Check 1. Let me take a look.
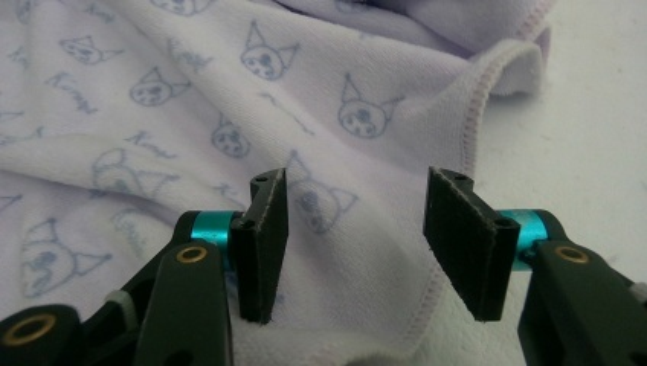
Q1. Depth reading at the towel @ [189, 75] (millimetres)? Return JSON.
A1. {"result_mm": 136}

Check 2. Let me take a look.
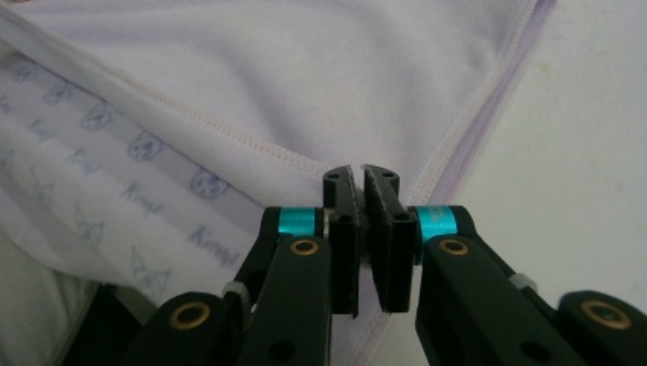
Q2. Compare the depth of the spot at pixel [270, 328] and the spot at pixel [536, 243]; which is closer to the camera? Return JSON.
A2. {"result": "spot at pixel [270, 328]"}

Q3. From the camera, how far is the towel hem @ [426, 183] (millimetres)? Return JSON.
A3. {"result_mm": 138}

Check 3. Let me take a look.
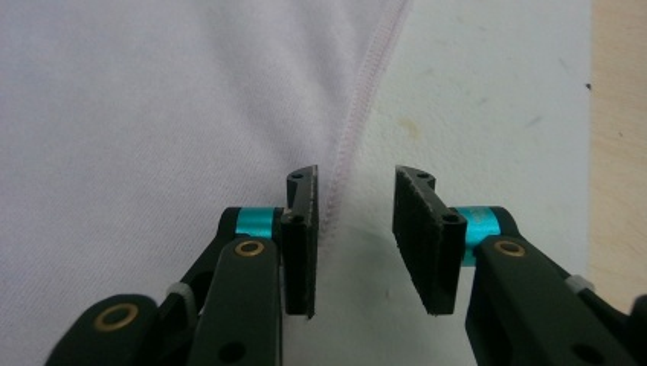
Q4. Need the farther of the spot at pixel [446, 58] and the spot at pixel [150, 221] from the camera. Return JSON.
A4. {"result": "spot at pixel [446, 58]"}

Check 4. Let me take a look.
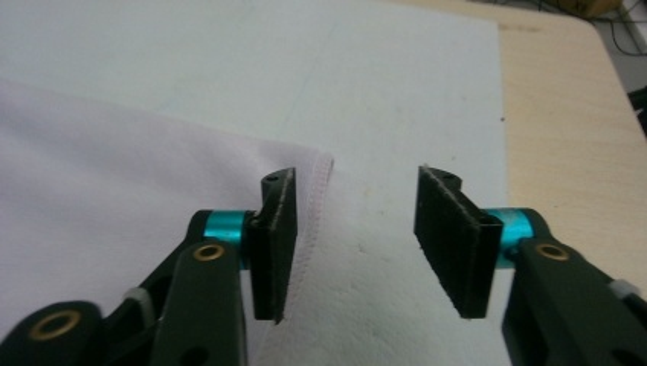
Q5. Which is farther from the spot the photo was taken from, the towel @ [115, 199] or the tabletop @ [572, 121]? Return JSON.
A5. {"result": "tabletop"}

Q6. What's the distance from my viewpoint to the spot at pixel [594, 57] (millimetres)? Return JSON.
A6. {"result_mm": 284}

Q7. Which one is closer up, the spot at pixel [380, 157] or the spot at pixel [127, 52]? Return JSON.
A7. {"result": "spot at pixel [380, 157]"}

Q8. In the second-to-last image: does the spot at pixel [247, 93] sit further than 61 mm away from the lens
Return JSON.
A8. {"result": true}

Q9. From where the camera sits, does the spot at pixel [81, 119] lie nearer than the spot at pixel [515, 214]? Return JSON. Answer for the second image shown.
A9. {"result": false}

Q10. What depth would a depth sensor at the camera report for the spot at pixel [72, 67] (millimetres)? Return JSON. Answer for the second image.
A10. {"result_mm": 218}

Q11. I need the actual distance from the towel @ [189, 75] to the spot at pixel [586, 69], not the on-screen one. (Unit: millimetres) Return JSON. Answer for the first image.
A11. {"result_mm": 198}

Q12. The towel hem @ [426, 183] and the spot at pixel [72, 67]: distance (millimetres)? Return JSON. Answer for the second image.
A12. {"result_mm": 237}

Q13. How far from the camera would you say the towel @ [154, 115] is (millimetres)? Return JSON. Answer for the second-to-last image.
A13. {"result_mm": 130}

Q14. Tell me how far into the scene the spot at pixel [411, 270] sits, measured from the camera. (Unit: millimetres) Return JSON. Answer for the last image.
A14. {"result_mm": 140}

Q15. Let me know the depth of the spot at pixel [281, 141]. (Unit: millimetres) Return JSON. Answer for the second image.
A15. {"result_mm": 175}

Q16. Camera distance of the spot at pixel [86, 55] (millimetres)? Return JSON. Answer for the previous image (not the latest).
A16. {"result_mm": 142}

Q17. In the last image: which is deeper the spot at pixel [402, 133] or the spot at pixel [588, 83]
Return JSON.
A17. {"result": "spot at pixel [588, 83]"}

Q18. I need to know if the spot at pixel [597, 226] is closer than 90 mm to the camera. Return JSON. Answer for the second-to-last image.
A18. {"result": false}

